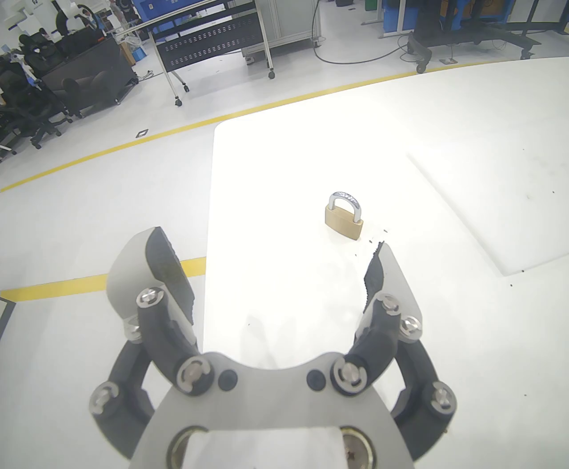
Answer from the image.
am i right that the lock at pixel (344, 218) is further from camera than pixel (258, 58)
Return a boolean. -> False
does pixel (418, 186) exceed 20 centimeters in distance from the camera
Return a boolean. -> True
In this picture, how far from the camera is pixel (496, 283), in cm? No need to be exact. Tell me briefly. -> Pixel (496, 283) is at a depth of 20 centimeters.
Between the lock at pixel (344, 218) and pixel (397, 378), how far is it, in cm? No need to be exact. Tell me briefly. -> Pixel (397, 378) and the lock at pixel (344, 218) sit about 16 centimeters from each other.
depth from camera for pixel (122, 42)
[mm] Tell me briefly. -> Pixel (122, 42) is at a depth of 3514 millimeters.
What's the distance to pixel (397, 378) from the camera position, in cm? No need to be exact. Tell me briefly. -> Pixel (397, 378) is at a depth of 17 centimeters.
